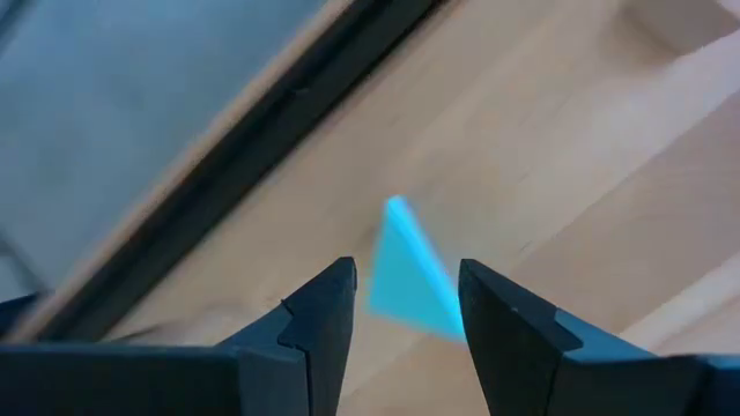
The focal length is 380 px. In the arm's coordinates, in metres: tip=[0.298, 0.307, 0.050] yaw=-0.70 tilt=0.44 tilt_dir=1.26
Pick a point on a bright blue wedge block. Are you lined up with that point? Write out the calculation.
Bright blue wedge block: at (407, 277)
Where the gripper would land: (416, 265)
Error right in the image: about -0.004 m
Error up in the image: about -0.005 m
Image right, in the arm's axes = (cos(yaw), sin(yaw)) = (cos(-0.70), sin(-0.70)) = (0.765, -0.644)
Image up, in the arm's axes = (-sin(yaw), cos(yaw)) = (0.644, 0.765)
Move = error right * image right + error up * image up = -0.004 * (0.765, -0.644) + (-0.005) * (0.644, 0.765) = (-0.006, -0.001) m
Target = tip + move = (0.298, 0.307) + (-0.006, -0.001) = (0.292, 0.306) m
Distance to move = sqrt((-0.006)^2 + (-0.001)^2) = 0.006 m
Lined up (within 0.02 m)? 0.006 < 0.02, so yes
